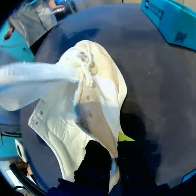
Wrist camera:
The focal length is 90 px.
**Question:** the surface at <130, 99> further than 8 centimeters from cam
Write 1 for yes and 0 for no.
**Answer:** 1

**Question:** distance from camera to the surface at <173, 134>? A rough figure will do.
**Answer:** It's roughly 11 centimeters from the lens.

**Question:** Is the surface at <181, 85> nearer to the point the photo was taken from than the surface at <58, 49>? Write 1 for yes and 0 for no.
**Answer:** 1

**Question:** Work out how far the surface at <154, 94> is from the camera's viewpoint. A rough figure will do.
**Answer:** Roughly 15 centimeters from the viewpoint.

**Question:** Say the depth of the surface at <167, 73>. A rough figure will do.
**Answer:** It's 15 centimeters away.

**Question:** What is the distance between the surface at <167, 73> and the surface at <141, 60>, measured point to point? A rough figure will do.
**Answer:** Straight line: 7 centimeters.

